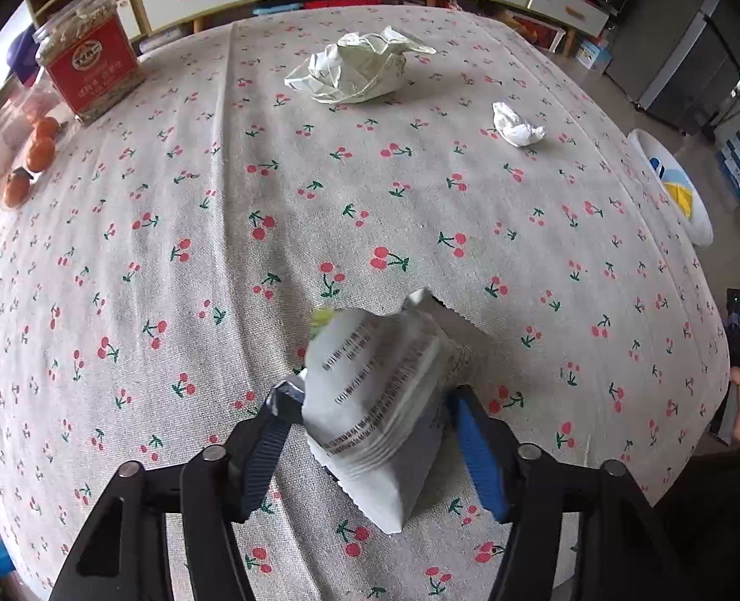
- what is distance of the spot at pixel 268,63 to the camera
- approx. 20.4 centimetres
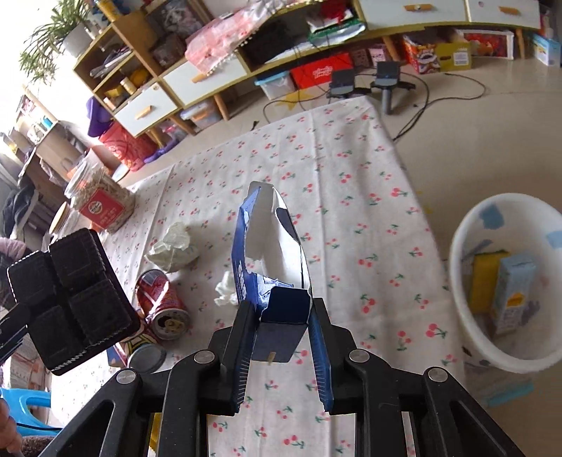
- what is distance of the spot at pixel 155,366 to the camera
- approx. 24.1 centimetres
